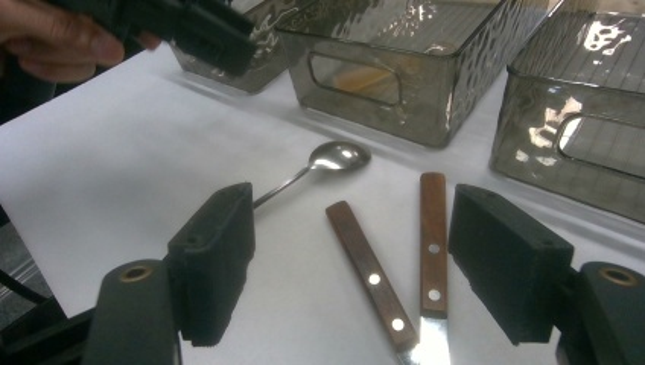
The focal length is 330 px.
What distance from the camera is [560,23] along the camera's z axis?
23.2cm

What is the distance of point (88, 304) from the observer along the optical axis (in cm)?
21.6

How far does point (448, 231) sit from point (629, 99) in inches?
4.16

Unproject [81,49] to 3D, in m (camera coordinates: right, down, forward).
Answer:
(-0.136, -0.075, 0.185)

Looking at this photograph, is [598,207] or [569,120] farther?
[598,207]

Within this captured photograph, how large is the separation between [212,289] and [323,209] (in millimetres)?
166

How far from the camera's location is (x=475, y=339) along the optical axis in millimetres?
160

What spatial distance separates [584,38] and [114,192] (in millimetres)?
455

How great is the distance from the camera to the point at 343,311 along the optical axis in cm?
18.2

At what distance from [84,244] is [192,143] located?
0.121m

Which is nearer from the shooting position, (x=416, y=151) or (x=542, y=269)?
(x=542, y=269)

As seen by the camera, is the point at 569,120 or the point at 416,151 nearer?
the point at 569,120

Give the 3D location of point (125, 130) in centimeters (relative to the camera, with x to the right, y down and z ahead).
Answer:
(-21.2, -5.7, 35.5)

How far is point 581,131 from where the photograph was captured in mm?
230

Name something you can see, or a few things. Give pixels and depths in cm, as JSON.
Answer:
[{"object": "metal spoon", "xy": [339, 157], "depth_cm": 25.3}]

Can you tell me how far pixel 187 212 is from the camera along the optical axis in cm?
25.6

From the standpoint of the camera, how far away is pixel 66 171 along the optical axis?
0.325 m

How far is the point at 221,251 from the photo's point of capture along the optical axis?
73 millimetres
